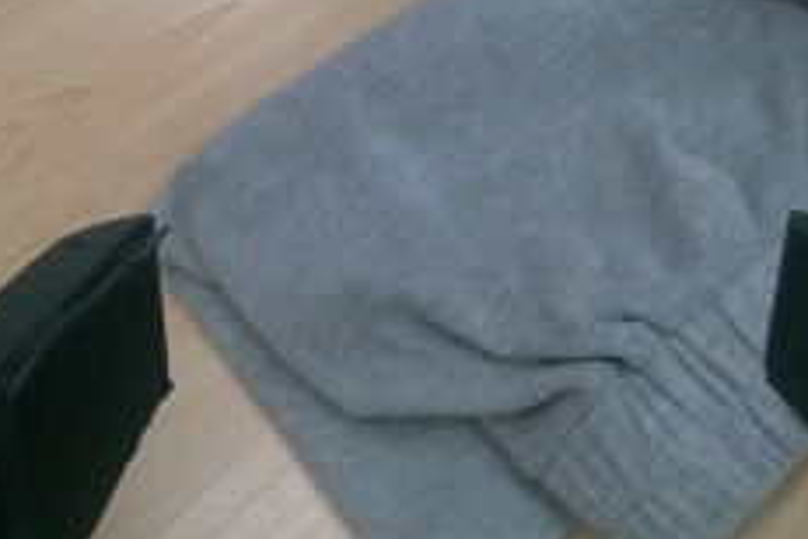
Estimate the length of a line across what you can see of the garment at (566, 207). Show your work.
Actual size ≈ 17.4 cm
Edge pixels: (417, 6), (775, 486)
Size in pixels = √((775 − 417)² + (486 − 6)²) = 599 px
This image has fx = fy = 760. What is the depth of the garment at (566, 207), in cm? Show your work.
Distance from the camera = focal length × actual size ÷ size in pixels = 760 × 17.4 ÷ 599 = 22.1 cm
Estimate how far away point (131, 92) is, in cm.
28.7
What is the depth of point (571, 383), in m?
0.195
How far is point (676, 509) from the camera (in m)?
0.181
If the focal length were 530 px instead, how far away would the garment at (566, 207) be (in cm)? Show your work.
Distance from the camera = focal length × actual size ÷ size in pixels = 530 × 17.4 ÷ 599 = 15.4 cm
